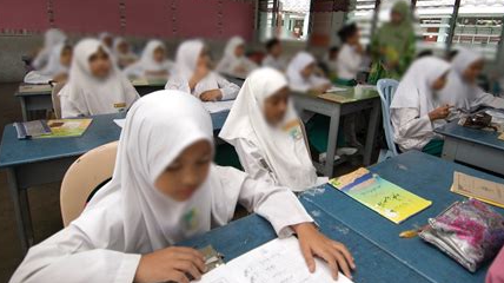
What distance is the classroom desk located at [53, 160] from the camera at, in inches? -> Roughly 58.0 in
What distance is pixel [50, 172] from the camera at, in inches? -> Roughly 58.7 in
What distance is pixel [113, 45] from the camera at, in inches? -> Roughly 15.7 in
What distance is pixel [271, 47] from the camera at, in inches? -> Roughly 16.3 in
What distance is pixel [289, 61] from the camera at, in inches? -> Roughly 16.8 in
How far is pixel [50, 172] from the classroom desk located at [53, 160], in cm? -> Roughly 6.4 cm
